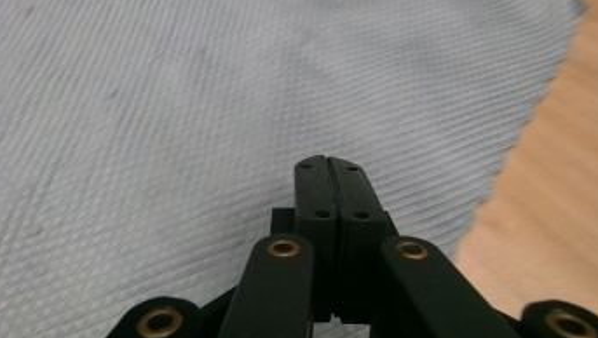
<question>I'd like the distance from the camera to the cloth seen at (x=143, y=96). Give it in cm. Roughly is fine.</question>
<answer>16 cm</answer>
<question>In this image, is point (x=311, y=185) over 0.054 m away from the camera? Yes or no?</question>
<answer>Yes</answer>
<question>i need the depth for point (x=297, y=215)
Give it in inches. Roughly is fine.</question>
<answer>3 in</answer>
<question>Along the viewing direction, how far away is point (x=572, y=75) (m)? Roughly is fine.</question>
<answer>0.16 m</answer>
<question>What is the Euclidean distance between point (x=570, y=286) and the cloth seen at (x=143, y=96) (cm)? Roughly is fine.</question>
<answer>18 cm</answer>
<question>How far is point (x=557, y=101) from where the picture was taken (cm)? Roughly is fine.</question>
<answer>15 cm</answer>
